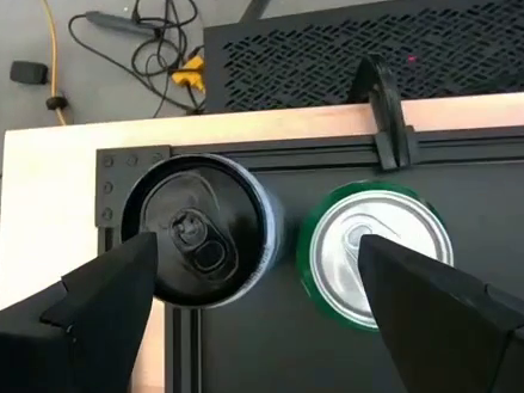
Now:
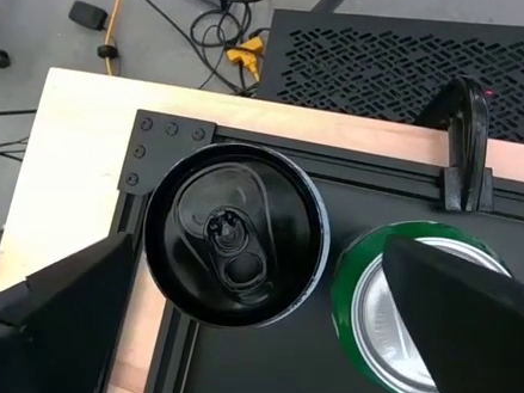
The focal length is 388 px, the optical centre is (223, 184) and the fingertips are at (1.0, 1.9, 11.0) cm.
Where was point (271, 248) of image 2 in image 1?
[227, 232]
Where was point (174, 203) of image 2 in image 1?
[144, 218]
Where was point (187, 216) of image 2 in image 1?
[154, 225]
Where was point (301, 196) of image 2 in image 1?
[241, 186]
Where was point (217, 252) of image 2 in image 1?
[184, 247]
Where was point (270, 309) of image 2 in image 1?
[238, 282]
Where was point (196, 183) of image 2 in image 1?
[155, 196]
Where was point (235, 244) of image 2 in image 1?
[198, 237]
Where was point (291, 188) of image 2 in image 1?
[233, 181]
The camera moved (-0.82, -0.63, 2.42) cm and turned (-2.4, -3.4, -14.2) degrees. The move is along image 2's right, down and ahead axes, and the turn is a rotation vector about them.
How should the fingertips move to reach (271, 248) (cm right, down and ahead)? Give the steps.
Match in image 1: (227, 232)
Lens distortion: small
Without the rotation = (227, 232) rotated by (2.4, 3.4, 14.2) degrees = (240, 218)
Disparity in x = 240 - 271 = -31 px
Pixels from centre = 240 - 223 = 17 px
Depth = (focal length × move right - pixels from centre × move ahead) / disparity = (388 × (-0.82) - 17 × 2.42) / (-31) = (-318.16 - 41.14) / (-31) = -359.3 / (-31) = 11.6 cm
Right of the camera = (x - centre x) × depth / focal length = (271 - 223) × 11.6 / 388 = 1.4 cm
Down from the camera = (y - centre y) × depth / focal length = (248 - 184) × 11.6 / 388 = 1.9 cm
From the fingertips = (right, down, depth) - fingertips = (1.4, 1.9, 11.6) - (1.0, 1.9, 11.0) = (0.4, 0.0, 0.6) cm
Between the fingers? maybe
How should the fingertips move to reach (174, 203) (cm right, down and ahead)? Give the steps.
Match in image 1: (144, 218)
Lens distortion: small
Without the rotation = (144, 218) rotated by (2.4, 3.4, 14.2) degrees = (164, 184)
Disparity in y = 184 - 203 = -19 px
Pixels from centre = 184 - 184 = 0 px
Depth = (focal length × move down - pixels from centre × move ahead) / disparity = (388 × (-0.63) - 0 × 2.42) / (-19) = (-244.44 - 0) / (-19) = -244.44 / (-19) = 12.9 cm
Right of the camera = (x - centre x) × depth / focal length = (174 - 223) × 12.9 / 388 = -1.6 cm
Down from the camera = (y - centre y) × depth / focal length = (203 - 184) × 12.9 / 388 = 0.6 cm
From the fingertips = (right, down, depth) - fingertips = (-1.6, 0.6, 12.9) - (1.0, 1.9, 11.0) = (-2.6, -1.3, 1.9) cm
Between the fingers? no
